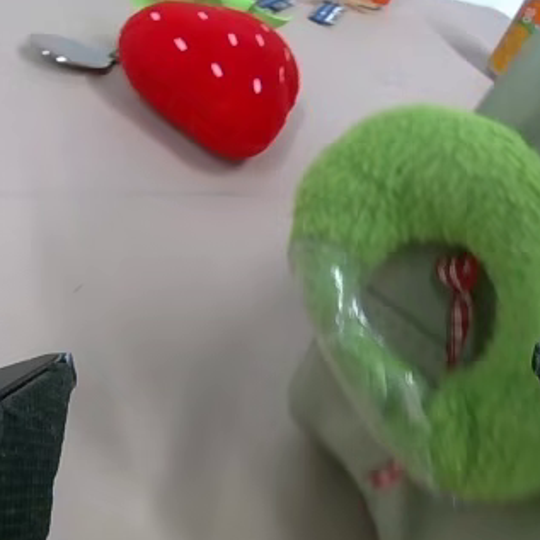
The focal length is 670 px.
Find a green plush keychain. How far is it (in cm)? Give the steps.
Position in the image: (421, 172)
Endpoints: (404, 108), (533, 492)
Size in pixels = sqrt((533 - 404)**2 + (492 - 108)**2) = 405 px
Physical size ~ 8.2 cm
Depth = focal length * physical size / size in pixels = 670 * 8.2 / 405 = 13.6 cm
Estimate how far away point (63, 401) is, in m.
0.100
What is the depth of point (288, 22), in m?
0.504
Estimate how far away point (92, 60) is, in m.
0.334
